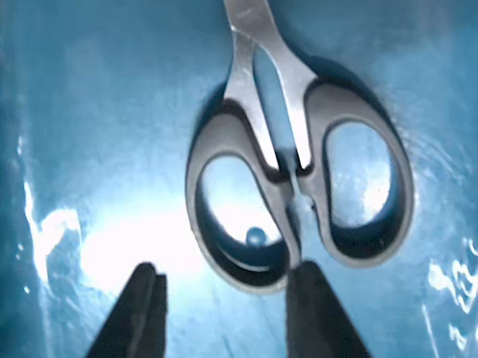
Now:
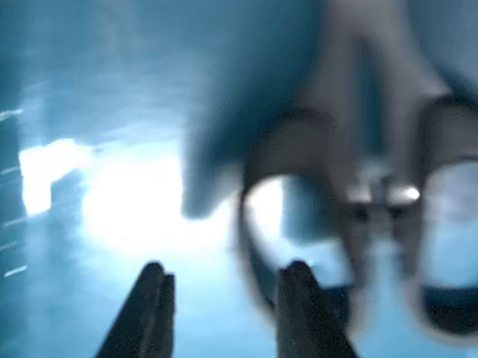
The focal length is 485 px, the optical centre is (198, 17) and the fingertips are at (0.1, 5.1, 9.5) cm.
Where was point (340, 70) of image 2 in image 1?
[244, 75]
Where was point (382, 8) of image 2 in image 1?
[267, 24]
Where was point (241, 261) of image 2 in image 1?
[200, 235]
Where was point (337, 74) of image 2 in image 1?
[243, 78]
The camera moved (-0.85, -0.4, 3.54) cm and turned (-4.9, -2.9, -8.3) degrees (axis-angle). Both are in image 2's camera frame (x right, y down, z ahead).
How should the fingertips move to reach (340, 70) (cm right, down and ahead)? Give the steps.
In image 1: (244, 75)
Lens distortion: small
With the camera's turn undone = (244, 75) rotated by (4.9, 2.9, 8.3) degrees = (263, 41)
Disparity in x = 263 - 340 = -77 px
Pixels from centre = 263 - 198 = 65 px
Depth = (focal length * move right - pixels from centre * move ahead) / disparity = (485 * (-0.85) - 65 * 3.54) / (-77) = (-412.25 - 230.1) / (-77) = -642.35 / (-77) = 8.3 cm
Right of the camera = (x - centre x) * depth / focal length = (340 - 198) * 8.3 / 485 = 2.4 cm
Down from the camera = (y - centre y) * depth / focal length = (70 - 17) * 8.3 / 485 = 0.9 cm
Offset = (right, down, depth) - fingertips = (2.4, 0.9, 8.3) - (0.1, 5.1, 9.5) = (2.3, -4.2, -1.2) cm
Would the fingertips close on that exact spot? no
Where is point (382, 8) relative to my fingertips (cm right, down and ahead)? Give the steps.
In image 1: (267, 24)
Lens distortion: small
With the camera's turn undone = (267, 24) rotated by (4.9, 2.9, 8.3) degrees = (294, -6)
Disparity in x = 294 - 382 = -88 px
Pixels from centre = 294 - 198 = 96 px
Depth = (focal length * move right - pixels from centre * move ahead) / disparity = (485 * (-0.85) - 96 * 3.54) / (-88) = (-412.25 - 339.84) / (-88) = -752.09 / (-88) = 8.5 cm
Right of the camera = (x - centre x) * depth / focal length = (382 - 198) * 8.5 / 485 = 3.2 cm
Down from the camera = (y - centre y) * depth / focal length = (8 - 17) * 8.5 / 485 = -0.2 cm
Offset = (right, down, depth) - fingertips = (3.2, -0.2, 8.5) - (0.1, 5.1, 9.5) = (3.1, -5.3, -1.0) cm
Would the fingertips close on that exact spot? no
